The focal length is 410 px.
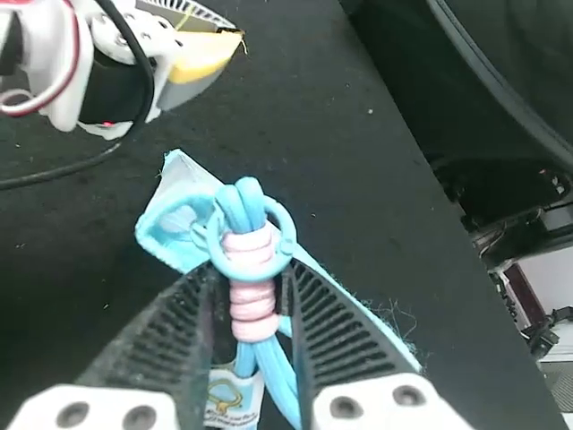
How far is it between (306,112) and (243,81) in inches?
3.07

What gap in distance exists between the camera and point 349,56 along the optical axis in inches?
21.00

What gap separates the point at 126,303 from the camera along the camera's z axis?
28.0 centimetres

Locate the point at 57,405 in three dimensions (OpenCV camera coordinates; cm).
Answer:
(-4.0, 3.5, 7.3)

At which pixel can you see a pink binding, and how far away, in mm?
[250, 295], 122 mm

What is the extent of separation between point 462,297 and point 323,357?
16.64 inches

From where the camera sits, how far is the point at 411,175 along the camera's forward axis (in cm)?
50.1

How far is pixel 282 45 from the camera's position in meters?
0.473

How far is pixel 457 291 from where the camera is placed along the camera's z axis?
460mm

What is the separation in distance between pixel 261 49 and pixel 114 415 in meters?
0.437

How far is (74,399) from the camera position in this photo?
0.242ft

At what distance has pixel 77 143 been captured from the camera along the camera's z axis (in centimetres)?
30.3

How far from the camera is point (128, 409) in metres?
0.072

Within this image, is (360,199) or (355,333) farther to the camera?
(360,199)

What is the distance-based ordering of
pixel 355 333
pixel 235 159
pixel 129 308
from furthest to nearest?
pixel 235 159 > pixel 129 308 > pixel 355 333

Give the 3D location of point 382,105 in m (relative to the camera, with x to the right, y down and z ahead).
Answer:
(0.131, -0.138, 0.529)

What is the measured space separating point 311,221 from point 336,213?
0.035 metres

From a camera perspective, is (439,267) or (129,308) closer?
(129,308)
